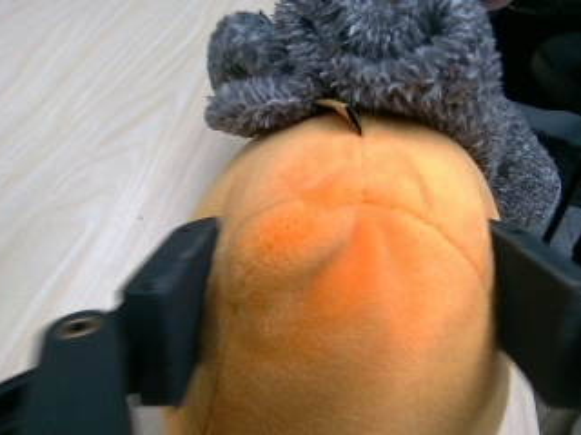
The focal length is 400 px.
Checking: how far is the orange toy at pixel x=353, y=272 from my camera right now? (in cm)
~7.4 cm
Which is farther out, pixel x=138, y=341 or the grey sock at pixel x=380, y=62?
the grey sock at pixel x=380, y=62
